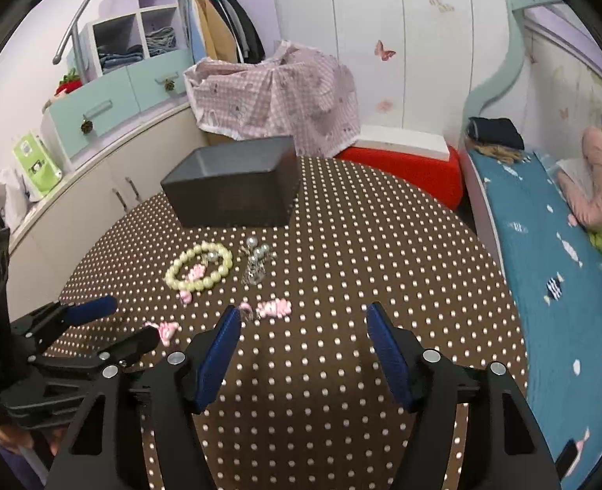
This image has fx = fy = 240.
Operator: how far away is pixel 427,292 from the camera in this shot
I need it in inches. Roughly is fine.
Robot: ~7 inches
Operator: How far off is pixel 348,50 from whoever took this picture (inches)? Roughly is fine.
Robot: ~43 inches
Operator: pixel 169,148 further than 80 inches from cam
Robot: Nope
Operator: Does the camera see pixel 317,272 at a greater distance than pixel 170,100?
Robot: Nope
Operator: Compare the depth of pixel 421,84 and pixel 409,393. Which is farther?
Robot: Pixel 421,84
